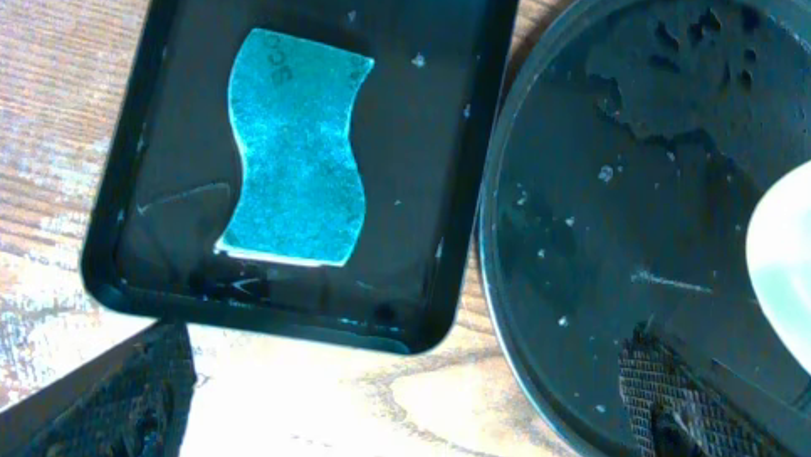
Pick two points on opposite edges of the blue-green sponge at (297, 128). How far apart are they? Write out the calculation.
True size ~ 12.4 cm
Endpoints: (290, 260), (302, 38)
Size in the image = sqrt((302 - 290)**2 + (260 - 38)**2) = 222 px
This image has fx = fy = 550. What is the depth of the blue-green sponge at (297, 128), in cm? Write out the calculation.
Distance = focal length * true size / size in the image = 550 * 12.4 / 222 = 30.7 cm
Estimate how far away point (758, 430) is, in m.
0.06
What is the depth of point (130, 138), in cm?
28.1
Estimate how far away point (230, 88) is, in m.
0.29
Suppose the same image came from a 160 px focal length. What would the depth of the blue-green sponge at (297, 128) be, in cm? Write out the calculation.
Distance = focal length * true size / size in the image = 160 * 12.4 / 222 = 8.9 cm
